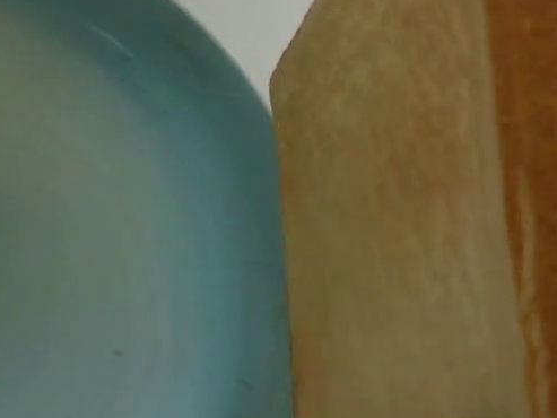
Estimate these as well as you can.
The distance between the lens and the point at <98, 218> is 243 millimeters.
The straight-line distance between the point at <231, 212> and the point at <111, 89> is 44 millimeters.
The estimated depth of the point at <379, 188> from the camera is 147 millimeters.
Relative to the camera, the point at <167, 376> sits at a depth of 245 millimeters.
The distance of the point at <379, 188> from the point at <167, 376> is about 115 millimeters.
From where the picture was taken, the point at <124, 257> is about 245 millimeters away.
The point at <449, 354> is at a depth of 120 millimeters.
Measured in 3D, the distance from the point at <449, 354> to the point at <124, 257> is 137 millimeters.
